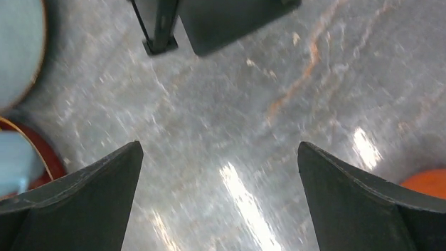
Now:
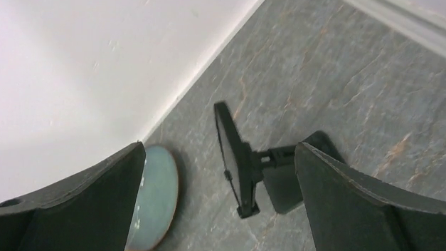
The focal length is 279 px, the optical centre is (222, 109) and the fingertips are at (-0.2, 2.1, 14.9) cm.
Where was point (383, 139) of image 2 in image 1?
out of view
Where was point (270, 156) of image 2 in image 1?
out of view
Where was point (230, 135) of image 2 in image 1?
out of view
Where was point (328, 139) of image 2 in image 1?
out of view
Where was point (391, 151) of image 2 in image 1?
out of view
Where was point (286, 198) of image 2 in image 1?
[209, 37]
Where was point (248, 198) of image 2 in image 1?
[169, 13]
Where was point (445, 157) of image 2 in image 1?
out of view
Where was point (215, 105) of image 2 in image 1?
out of view
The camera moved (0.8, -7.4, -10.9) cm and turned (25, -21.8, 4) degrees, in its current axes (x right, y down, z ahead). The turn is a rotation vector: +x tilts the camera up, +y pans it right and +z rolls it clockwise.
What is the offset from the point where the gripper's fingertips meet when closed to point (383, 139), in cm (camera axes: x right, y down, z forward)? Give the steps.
Same point in image 1: out of view, so can't triangulate
Depth ≈ 32.6 cm
Right of the camera ≈ 19.0 cm
Down from the camera ≈ 3.5 cm
Offset = (right, down, depth) − fingertips = (19.0, 3.5, 32.6) − (-0.2, 2.1, 14.9) = (19.2, 1.4, 17.7) cm
Between the fingers? no
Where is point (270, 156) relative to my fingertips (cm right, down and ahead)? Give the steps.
Same point in image 1: out of view, so can't triangulate
Depth ≈ 32.5 cm
Right of the camera = (x − centre x) × depth ÷ focal length = (270 − 222) × 32.5 ÷ 279 = 5.6 cm
Down from the camera = (y − centre y) × depth ÷ focal length = (156 − 109) × 32.5 ÷ 279 = 5.5 cm
Offset = (right, down, depth) − fingertips = (5.6, 5.5, 32.5) − (-0.2, 2.1, 14.9) = (5.8, 3.4, 17.6) cm
Between the fingers? no
